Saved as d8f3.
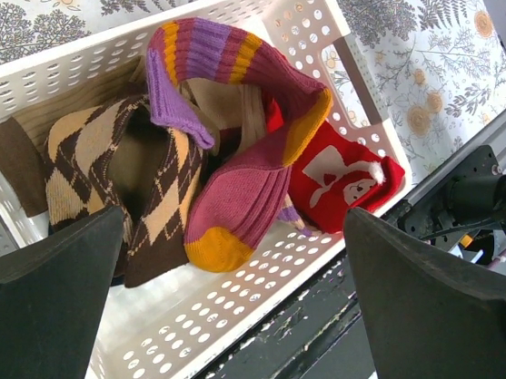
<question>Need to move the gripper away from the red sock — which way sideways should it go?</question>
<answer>Left</answer>
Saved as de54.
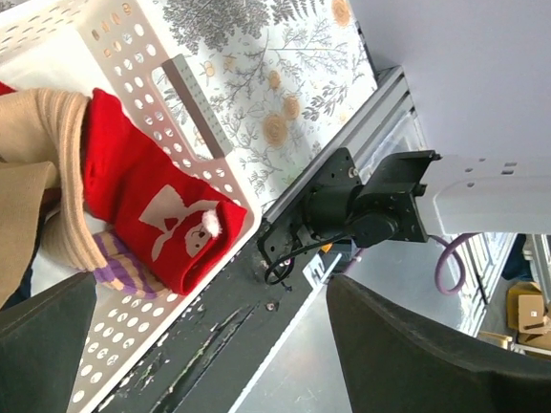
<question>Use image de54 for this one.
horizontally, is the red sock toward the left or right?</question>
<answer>Left</answer>
